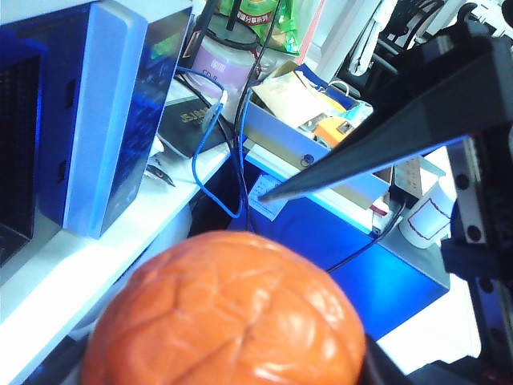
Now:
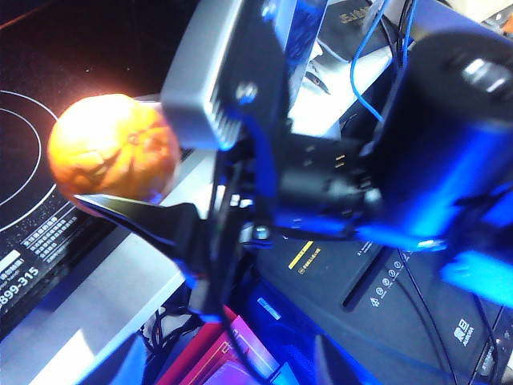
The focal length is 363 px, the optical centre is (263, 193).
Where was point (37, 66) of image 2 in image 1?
out of view
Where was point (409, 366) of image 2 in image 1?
out of view
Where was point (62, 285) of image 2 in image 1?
out of view
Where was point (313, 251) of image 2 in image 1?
hidden
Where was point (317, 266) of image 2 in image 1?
hidden
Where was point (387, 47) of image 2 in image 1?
[224, 144]
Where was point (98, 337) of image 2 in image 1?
out of view
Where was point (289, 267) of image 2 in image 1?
hidden
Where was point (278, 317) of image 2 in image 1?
out of view
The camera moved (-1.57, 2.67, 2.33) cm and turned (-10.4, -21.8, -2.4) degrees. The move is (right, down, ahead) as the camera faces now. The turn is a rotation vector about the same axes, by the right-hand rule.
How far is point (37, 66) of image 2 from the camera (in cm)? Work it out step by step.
Match in image 1: out of view, so can't triangulate
Depth ≈ 35.6 cm
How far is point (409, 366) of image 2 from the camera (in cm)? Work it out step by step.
Match in image 1: out of view, so can't triangulate
Depth ≈ 57.2 cm
